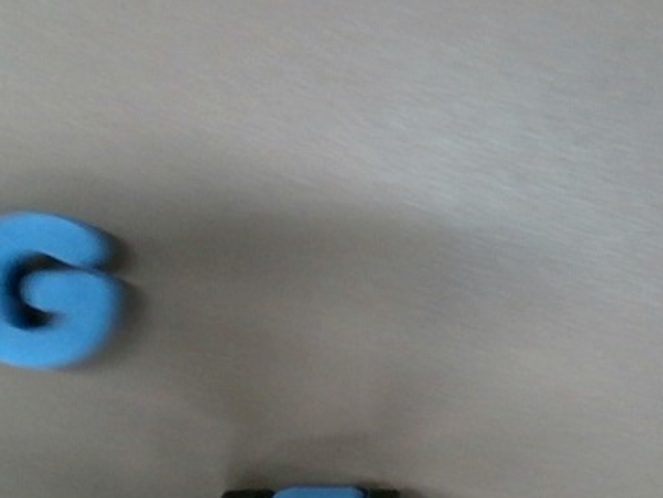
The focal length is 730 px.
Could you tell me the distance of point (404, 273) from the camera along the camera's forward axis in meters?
0.154

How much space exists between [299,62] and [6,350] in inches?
3.28

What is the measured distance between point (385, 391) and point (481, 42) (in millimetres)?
77

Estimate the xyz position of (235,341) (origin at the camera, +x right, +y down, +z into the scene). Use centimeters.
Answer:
(-2.0, 2.0, 15.5)

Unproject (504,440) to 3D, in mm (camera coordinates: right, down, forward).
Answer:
(38, 42, 156)

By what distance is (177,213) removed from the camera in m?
0.154

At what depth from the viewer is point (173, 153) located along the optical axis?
0.504ft

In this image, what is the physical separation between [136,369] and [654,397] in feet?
0.369

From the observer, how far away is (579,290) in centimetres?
15.5

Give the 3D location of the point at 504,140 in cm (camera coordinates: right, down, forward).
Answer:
(3.7, -2.3, 15.3)

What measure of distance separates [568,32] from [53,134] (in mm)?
110

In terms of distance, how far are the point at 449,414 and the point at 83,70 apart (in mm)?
106

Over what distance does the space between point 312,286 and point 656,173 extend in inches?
3.05

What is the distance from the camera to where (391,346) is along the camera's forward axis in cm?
15.5

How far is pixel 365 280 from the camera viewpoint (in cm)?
15.5

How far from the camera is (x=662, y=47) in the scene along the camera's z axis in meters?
0.152

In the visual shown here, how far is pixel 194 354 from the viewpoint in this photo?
0.155 meters

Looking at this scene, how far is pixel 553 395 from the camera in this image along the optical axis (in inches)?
6.13
